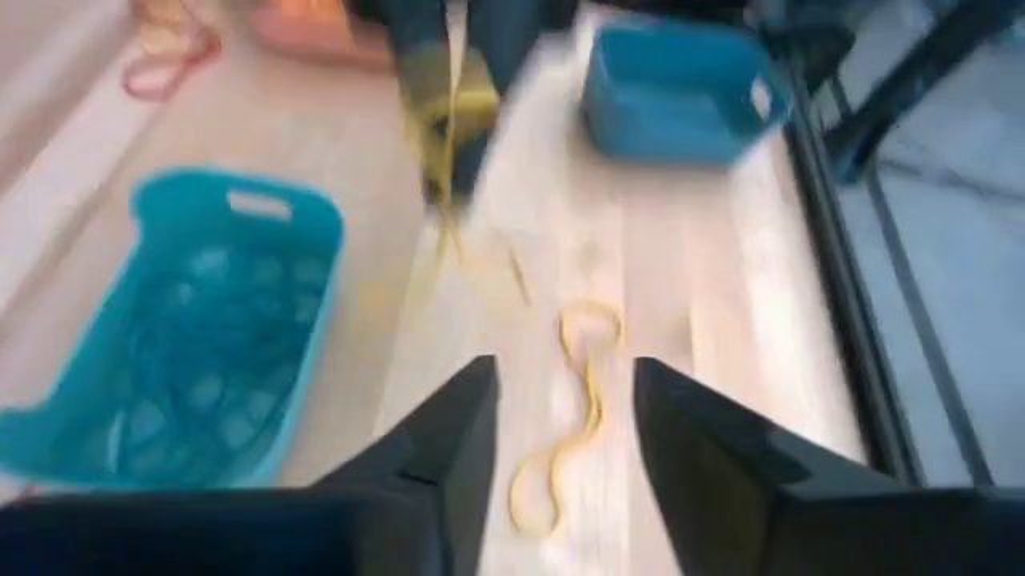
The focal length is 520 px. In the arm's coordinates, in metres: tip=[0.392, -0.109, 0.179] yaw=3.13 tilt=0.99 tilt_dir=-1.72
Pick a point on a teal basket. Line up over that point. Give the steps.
Teal basket: at (168, 415)
Going straight down, the gripper lands at: (456, 537)
Gap right in the picture ≈ -0.146 m
Gap up in the picture ≈ 0.047 m
Picture right, in the arm's axes = (cos(yaw), sin(yaw)) = (cos(3.13), sin(3.13)) = (-1.000, 0.012)
Picture up, in the arm's axes = (-sin(yaw), cos(yaw)) = (-0.012, -1.000)
Move = gap right × picture right + gap up × picture up = -0.146 × (-1.000, 0.012) + 0.047 × (-0.012, -1.000) = (0.145, -0.049) m
Goal = tip + move = (0.392, -0.109) + (0.145, -0.049) = (0.537, -0.158) m
Distance to move = √(0.145² + (-0.049)²) = 0.153 m
Already lined up (within 0.02 m)? 0.153 ≥ 0.02, so no
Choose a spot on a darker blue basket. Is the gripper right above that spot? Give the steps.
Darker blue basket: at (684, 95)
Going straight down, the gripper lands at: (456, 537)
Gap right in the picture ≈ 0.177 m
Gap up in the picture ≈ 0.369 m
Picture right, in the arm's axes = (cos(yaw), sin(yaw)) = (cos(3.13), sin(3.13)) = (-1.000, 0.012)
Picture up, in the arm's axes = (-sin(yaw), cos(yaw)) = (-0.012, -1.000)
Move = gap right × picture right + gap up × picture up = 0.177 × (-1.000, 0.012) + 0.369 × (-0.012, -1.000) = (-0.181, -0.367) m
Goal = tip + move = (0.392, -0.109) + (-0.181, -0.367) = (0.211, -0.476) m
Distance to move = √((-0.181)² + (-0.367)²) = 0.409 m
Lined up (within 0.02 m)? 0.409 ≥ 0.02, so no
